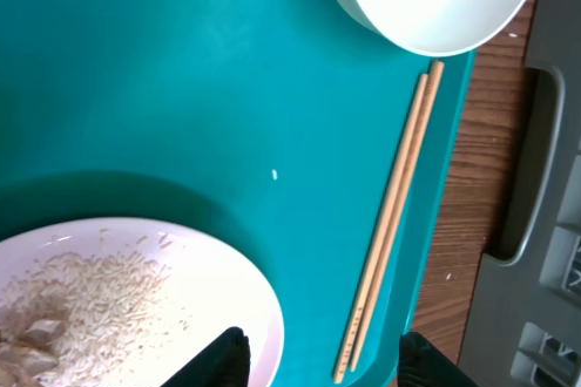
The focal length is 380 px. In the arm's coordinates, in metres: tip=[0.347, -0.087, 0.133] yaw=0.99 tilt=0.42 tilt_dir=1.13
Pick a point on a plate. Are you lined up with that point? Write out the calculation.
Plate: pixel (218, 279)
Spot straight below the gripper: (223, 182)
Gap right in the image ~ -0.009 m
Gap up in the image ~ -0.056 m
Image right, in the arm's axes = (cos(yaw), sin(yaw)) = (cos(0.99), sin(0.99)) = (0.549, 0.836)
Image up, in the arm's axes = (-sin(yaw), cos(yaw)) = (-0.836, 0.549)
Move = gap right * image right + gap up * image up = -0.009 * (0.549, 0.836) + (-0.056) * (-0.836, 0.549) = (0.042, -0.038) m
Target = tip + move = (0.347, -0.087) + (0.042, -0.038) = (0.389, -0.125) m
Distance to move = sqrt(0.042**2 + (-0.038)**2) = 0.057 m
Lined up (within 0.02 m)? 0.057 >= 0.02, so no
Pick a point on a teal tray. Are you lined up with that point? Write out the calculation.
Teal tray: pixel (134, 104)
Spot straight below the gripper: (223, 182)
Gap right in the image ~ -0.039 m
Gap up in the image ~ 0.044 m
Image right, in the arm's axes = (cos(yaw), sin(yaw)) = (cos(0.99), sin(0.99)) = (0.549, 0.836)
Image up, in the arm's axes = (-sin(yaw), cos(yaw)) = (-0.836, 0.549)
Move = gap right * image right + gap up * image up = -0.039 * (0.549, 0.836) + 0.044 * (-0.836, 0.549) = (-0.058, -0.008) m
Target = tip + move = (0.347, -0.087) + (-0.058, -0.008) = (0.289, -0.095) m
Distance to move = sqrt((-0.058)**2 + (-0.008)**2) = 0.059 m
Lined up (within 0.02 m)? 0.059 >= 0.02, so no
